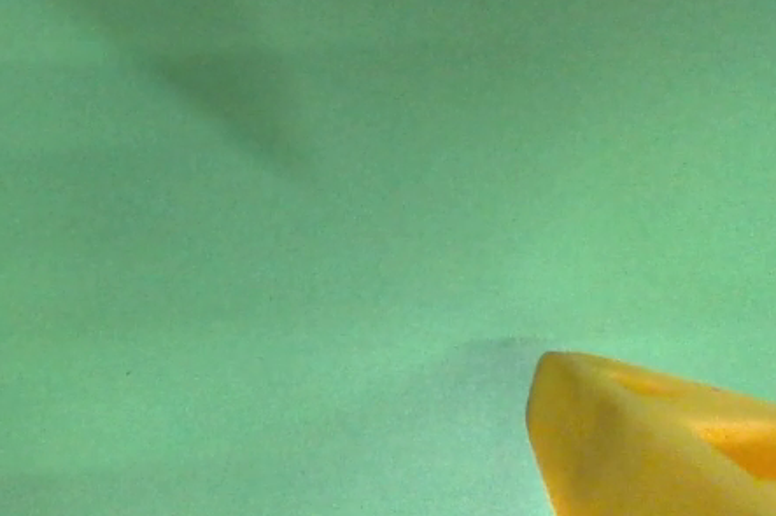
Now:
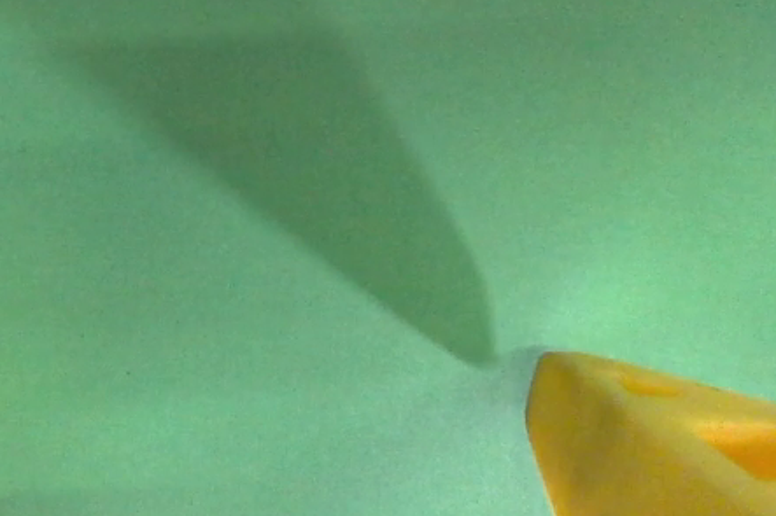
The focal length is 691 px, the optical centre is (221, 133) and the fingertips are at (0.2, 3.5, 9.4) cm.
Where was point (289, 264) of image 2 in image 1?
[269, 259]
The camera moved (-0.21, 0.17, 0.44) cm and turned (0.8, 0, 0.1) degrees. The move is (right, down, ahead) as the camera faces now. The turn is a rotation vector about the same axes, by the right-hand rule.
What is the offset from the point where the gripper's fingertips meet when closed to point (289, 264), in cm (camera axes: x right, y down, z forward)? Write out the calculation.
Match in image 1: (269, 259)
Lens distortion: small
With the camera's turn undone = (269, 259) rotated by (-0.8, 0, -0.1) degrees = (269, 269)
Parallax in x = 269 - 289 = -20 px
Pixels from centre = 269 - 221 = 48 px
Depth = (focal length × move right - pixels from centre × move ahead) / parallax = (691 × (-0.21) - 48 × 0.44) / (-20) = (-145.11 - 21.12) / (-20) = -166.23 / (-20) = 8.3 cm
Right of the camera = (x - centre x) × depth / focal length = (289 - 221) × 8.3 / 691 = 0.8 cm
Down from the camera = (y - centre y) × depth / focal length = (264 - 133) × 8.3 / 691 = 1.6 cm
Offset = (right, down, depth) - fingertips = (0.8, 1.6, 8.3) - (0.2, 3.5, 9.4) = (0.6, -1.9, -1.1) cm
Between the fingers? no
